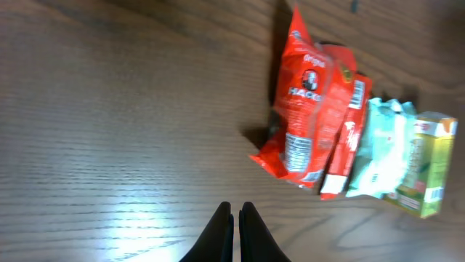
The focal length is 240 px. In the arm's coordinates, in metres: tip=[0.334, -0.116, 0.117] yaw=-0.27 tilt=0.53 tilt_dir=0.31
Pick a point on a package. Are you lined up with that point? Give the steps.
Package: at (417, 196)
Going straight down, the gripper lands at: (170, 147)
Error right in the picture ≈ 0.306 m
Error up in the picture ≈ -0.085 m
Picture right, in the arm's axes = (cos(yaw), sin(yaw)) = (cos(-0.27), sin(-0.27)) = (0.964, -0.267)
Picture up, in the arm's axes = (-sin(yaw), cos(yaw)) = (0.267, 0.964)
Move = error right × picture right + error up × picture up = 0.306 × (0.964, -0.267) + (-0.085) × (0.267, 0.964) = (0.272, -0.164) m
Goal = tip + move = (0.334, -0.116) + (0.272, -0.164) = (0.606, -0.280) m
Distance to move = √(0.272² + (-0.164)²) = 0.318 m
Lined up (within 0.02 m)? 0.318 ≥ 0.02, so no
